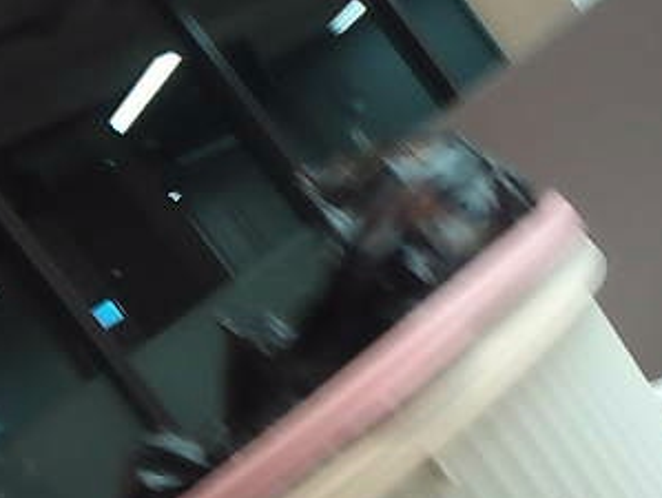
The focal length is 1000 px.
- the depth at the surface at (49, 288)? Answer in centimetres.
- I'd say 329.4 centimetres.
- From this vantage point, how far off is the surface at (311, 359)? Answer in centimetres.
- 38.7 centimetres from the camera.
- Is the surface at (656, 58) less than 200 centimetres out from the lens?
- yes
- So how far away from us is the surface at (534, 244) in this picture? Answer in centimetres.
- The depth is 36.2 centimetres.
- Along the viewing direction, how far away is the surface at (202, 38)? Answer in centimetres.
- That's 399.7 centimetres.
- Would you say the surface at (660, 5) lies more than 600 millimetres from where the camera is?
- yes
